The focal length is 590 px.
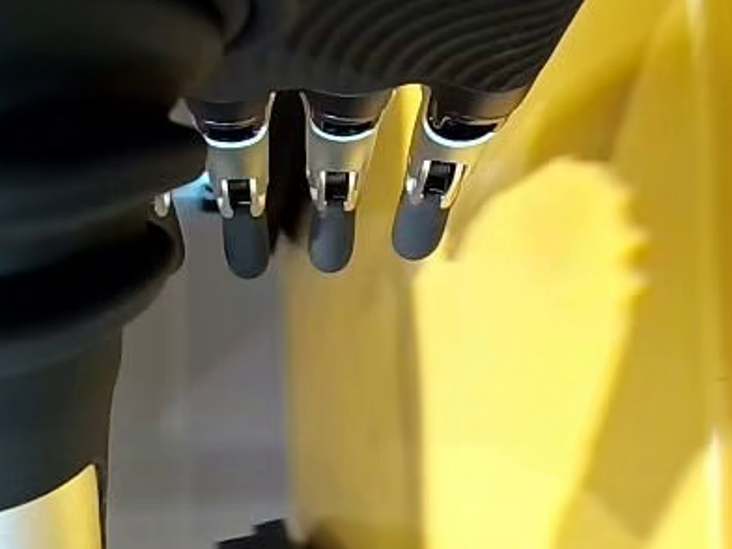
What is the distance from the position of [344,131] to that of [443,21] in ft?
0.21

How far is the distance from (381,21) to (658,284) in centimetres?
7.6

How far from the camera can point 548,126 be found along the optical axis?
0.508 feet

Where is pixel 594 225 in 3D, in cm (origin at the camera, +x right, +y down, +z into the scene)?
(4.8, -1.0, 13.8)

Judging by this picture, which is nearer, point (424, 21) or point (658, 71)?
point (424, 21)

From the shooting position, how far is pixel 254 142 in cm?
14.2

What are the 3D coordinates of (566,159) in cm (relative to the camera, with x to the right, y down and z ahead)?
(4.5, -2.5, 14.8)

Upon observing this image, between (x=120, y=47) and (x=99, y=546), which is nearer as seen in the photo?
(x=120, y=47)

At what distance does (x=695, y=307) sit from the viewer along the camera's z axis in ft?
0.37

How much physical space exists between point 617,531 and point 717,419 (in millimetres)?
37

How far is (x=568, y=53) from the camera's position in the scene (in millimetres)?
143

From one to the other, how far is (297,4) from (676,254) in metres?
0.09

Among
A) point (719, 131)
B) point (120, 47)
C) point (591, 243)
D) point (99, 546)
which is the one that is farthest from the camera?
point (591, 243)

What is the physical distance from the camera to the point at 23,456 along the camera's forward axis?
5.8cm

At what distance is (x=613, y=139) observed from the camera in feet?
0.43

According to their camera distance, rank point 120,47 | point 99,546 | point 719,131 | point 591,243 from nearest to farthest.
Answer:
point 120,47
point 99,546
point 719,131
point 591,243

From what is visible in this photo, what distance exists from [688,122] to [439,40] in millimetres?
56

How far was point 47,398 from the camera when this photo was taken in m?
0.06

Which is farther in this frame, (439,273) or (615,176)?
(439,273)

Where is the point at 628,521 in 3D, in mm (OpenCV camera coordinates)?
(54, 52, 127)

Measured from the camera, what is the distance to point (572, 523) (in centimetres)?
14.3

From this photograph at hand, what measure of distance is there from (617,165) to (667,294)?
29mm

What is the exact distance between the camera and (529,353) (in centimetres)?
16.0
